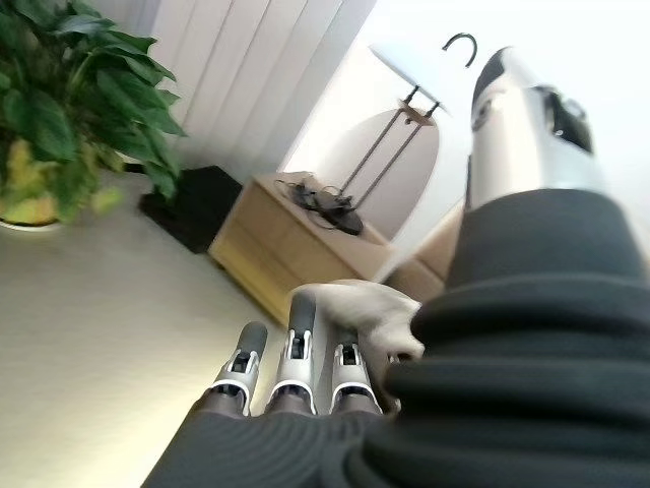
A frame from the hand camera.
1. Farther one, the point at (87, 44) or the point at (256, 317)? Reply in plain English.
For the point at (87, 44) versus the point at (256, 317), the deeper object is the point at (256, 317).
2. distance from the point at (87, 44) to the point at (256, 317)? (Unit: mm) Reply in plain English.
From the point at (87, 44) to the point at (256, 317) it is 723mm.
